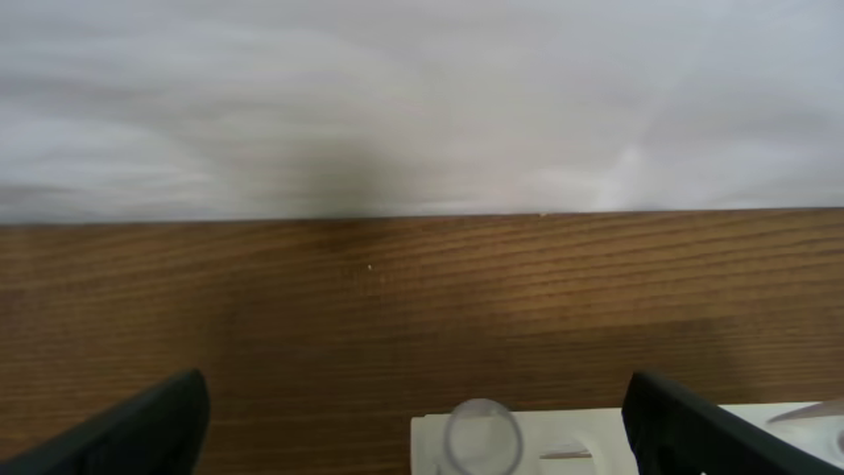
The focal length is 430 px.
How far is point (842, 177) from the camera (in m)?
0.273
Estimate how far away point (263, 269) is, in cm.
26.2
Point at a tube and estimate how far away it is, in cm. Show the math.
Location: (478, 433)
Edges: (442, 436), (521, 436)
Span in pixels = 521 - 442 = 79 px
Actual span ≈ 3.8 cm
Depth = focal length * actual span / span in pixels = 430 * 3.8 / 79 = 20.7 cm
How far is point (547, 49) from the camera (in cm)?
19.1
